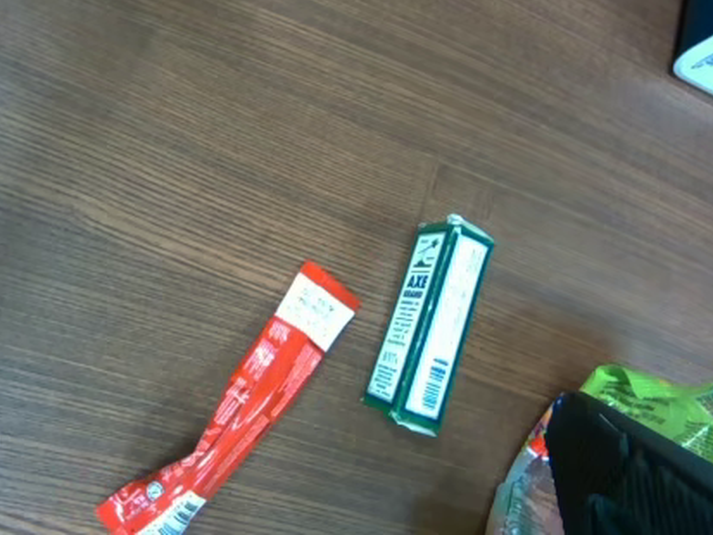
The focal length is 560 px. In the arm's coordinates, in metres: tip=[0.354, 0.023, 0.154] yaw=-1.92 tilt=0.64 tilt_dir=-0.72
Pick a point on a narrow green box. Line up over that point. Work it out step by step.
Narrow green box: pixel (439, 292)
Going straight down, the gripper lands at: (175, 347)
Error right in the image ≈ 0.117 m
Error up in the image ≈ 0.026 m
Image right, in the arm's axes = (cos(yaw), sin(yaw)) = (cos(-1.92), sin(-1.92)) = (-0.342, -0.940)
Image up, in the arm's axes = (-sin(yaw), cos(yaw)) = (0.940, -0.342)
Move = error right × image right + error up × image up = 0.117 × (-0.342, -0.940) + 0.026 × (0.940, -0.342) = (-0.016, -0.119) m
New position = tip + move = (0.354, 0.023) + (-0.016, -0.119) = (0.338, -0.096) m
Distance to move = √((-0.016)² + (-0.119)²) = 0.120 m
Lined up to begin with (within 0.02 m)? 0.120 ≥ 0.02, so no
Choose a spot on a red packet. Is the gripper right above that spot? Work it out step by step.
Red packet: pixel (156, 503)
Going straight down, the gripper lands at: (175, 347)
Error right in the image ≈ -0.007 m
Error up in the image ≈ -0.065 m
Image right, in the arm's axes = (cos(yaw), sin(yaw)) = (cos(-1.92), sin(-1.92)) = (-0.342, -0.940)
Image up, in the arm's axes = (-sin(yaw), cos(yaw)) = (0.940, -0.342)
Move = error right × image right + error up × image up = -0.007 × (-0.342, -0.940) + (-0.065) × (0.940, -0.342) = (-0.059, 0.029) m
New position = tip + move = (0.354, 0.023) + (-0.059, 0.029) = (0.295, 0.052) m
Distance to move = √((-0.059)² + 0.029²) = 0.066 m
Lined up (within 0.02 m)? 0.066 ≥ 0.02, so no
